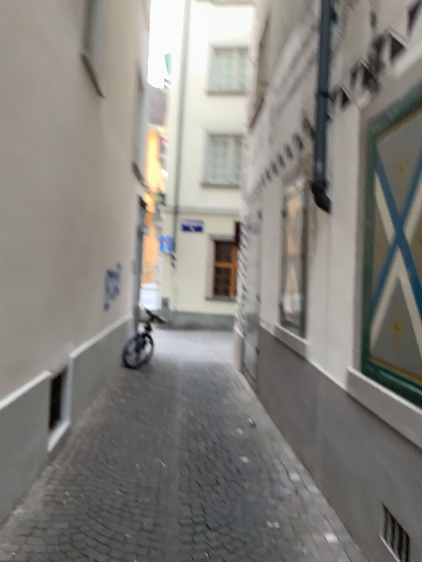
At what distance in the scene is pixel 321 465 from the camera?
3.52 m

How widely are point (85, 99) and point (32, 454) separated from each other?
3311mm

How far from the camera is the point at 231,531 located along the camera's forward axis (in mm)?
2924

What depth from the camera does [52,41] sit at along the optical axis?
11.2 feet

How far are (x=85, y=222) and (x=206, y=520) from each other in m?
3.08

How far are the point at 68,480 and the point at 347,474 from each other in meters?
1.95

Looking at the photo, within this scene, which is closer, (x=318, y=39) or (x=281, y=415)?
(x=318, y=39)

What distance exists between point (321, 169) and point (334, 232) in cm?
51

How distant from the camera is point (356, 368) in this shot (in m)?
2.94

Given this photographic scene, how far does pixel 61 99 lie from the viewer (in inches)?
146

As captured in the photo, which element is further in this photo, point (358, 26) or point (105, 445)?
point (105, 445)

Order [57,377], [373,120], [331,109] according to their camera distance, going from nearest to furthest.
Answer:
[373,120] < [331,109] < [57,377]

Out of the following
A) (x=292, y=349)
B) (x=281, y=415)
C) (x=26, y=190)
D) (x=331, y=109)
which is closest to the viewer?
(x=26, y=190)

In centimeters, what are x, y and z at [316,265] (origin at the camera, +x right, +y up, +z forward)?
(85, 11, 387)

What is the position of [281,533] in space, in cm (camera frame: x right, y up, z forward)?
(42, -155, 290)

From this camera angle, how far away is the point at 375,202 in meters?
2.63

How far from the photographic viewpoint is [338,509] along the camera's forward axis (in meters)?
3.11

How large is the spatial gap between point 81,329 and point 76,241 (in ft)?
3.07

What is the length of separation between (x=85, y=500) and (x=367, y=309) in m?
2.21

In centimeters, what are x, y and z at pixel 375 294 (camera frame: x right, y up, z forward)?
(91, -8, 264)

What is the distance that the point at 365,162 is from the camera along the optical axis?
2750 millimetres

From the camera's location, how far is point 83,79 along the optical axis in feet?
15.0

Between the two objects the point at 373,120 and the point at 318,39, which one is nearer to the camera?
the point at 373,120
